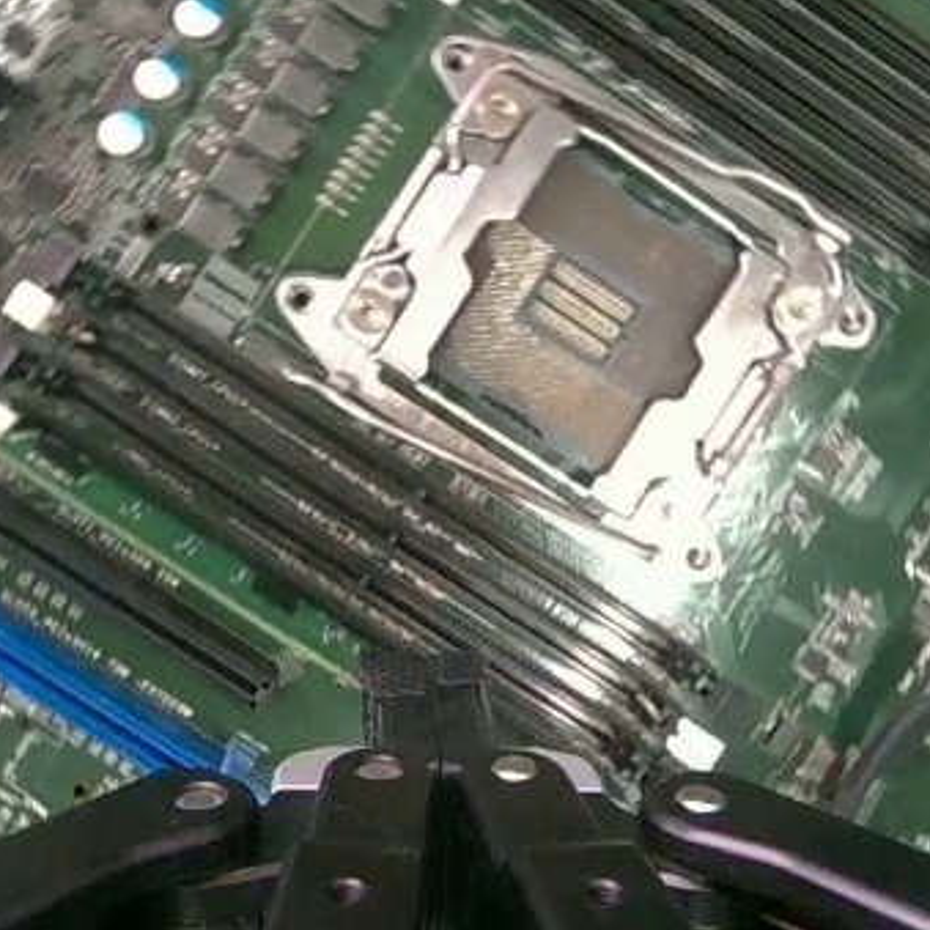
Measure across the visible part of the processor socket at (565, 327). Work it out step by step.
Real size ≈ 7.6 cm
Edges: (485, 476), (668, 136)
Size in pixels = √((668 − 485)² + (476 − 136)²) = 386 px
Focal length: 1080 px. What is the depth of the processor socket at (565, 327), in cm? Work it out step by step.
Depth = focal length × real size / size in pixels = 1080 × 7.6 / 386 = 21.3 cm
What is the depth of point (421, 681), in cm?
14.0
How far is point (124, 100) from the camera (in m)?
0.212
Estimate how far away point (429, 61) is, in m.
0.213
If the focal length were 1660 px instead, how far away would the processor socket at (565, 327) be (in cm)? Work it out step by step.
Depth = focal length × real size / size in pixels = 1660 × 7.6 / 386 = 32.7 cm
